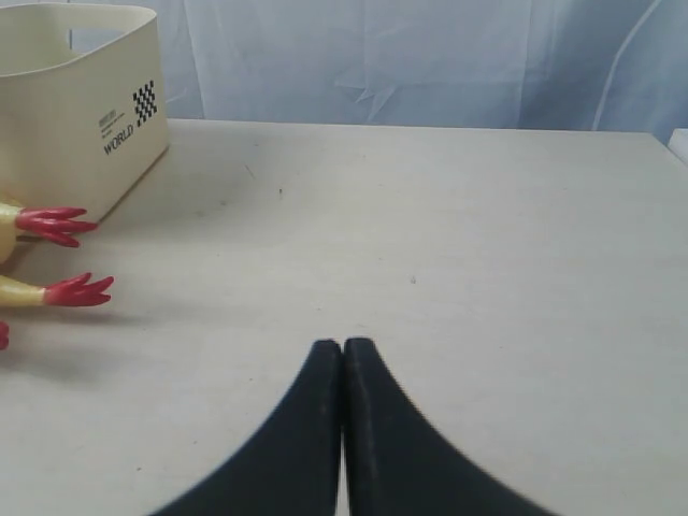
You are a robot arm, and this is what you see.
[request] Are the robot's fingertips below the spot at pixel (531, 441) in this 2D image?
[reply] No.
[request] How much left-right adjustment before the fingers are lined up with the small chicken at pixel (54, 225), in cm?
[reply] 18.4cm to the left.
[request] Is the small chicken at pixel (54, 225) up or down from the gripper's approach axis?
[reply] Down.
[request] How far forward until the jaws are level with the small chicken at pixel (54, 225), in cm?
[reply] About 22.5cm.
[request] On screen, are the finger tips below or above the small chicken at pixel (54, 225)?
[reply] Below.
